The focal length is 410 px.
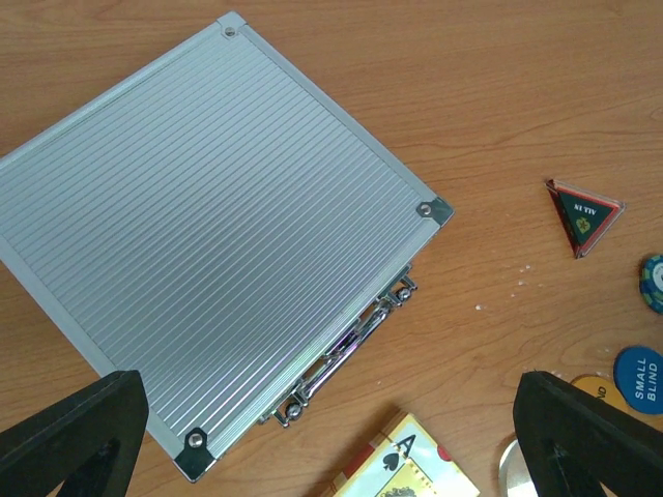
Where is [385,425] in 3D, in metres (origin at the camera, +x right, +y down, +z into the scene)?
(0.039, 0.117, 0.271)

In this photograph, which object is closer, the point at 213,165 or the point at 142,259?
the point at 142,259

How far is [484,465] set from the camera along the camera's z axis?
0.893 feet

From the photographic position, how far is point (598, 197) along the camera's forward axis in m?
0.339

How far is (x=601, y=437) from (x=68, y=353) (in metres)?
0.289

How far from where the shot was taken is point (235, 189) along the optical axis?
23.3cm

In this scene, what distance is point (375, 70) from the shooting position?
35.1 centimetres

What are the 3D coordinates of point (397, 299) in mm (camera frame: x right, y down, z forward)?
(42, 30, 245)

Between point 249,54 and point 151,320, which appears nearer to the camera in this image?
point 151,320

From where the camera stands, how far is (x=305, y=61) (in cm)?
34.4

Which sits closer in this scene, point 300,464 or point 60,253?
point 60,253

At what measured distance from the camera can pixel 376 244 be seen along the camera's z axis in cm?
23.3

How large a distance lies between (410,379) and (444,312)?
0.182 feet

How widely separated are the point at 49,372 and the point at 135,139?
0.158 m

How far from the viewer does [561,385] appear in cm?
8.1

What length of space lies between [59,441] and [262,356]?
145 millimetres

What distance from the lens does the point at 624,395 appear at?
0.296 metres
